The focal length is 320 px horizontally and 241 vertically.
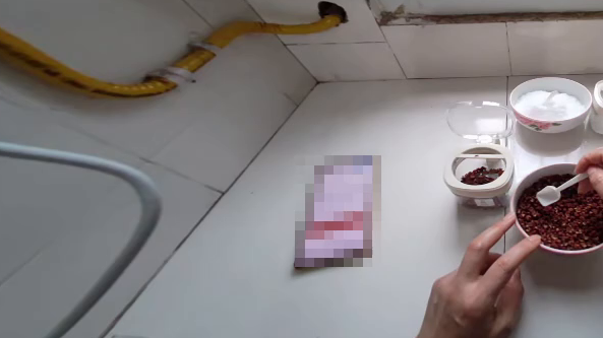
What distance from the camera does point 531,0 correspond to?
0.35m

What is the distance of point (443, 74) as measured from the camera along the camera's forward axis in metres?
0.56

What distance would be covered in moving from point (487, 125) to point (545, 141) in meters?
0.10

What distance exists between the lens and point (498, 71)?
19.31 inches

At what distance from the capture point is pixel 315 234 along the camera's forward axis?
0.52 metres

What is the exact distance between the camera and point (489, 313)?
27.6 cm

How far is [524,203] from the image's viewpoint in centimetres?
33.1

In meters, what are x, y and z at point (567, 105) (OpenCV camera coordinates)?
(0.301, -0.086, 0.340)

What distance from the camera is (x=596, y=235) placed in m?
0.26

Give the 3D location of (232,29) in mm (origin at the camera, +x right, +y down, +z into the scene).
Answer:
(-100, -239, 522)

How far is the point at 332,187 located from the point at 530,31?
0.40m

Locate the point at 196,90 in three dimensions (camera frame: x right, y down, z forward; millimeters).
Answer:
(-116, -125, 513)

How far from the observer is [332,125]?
0.60 meters

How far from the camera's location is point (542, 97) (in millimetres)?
371
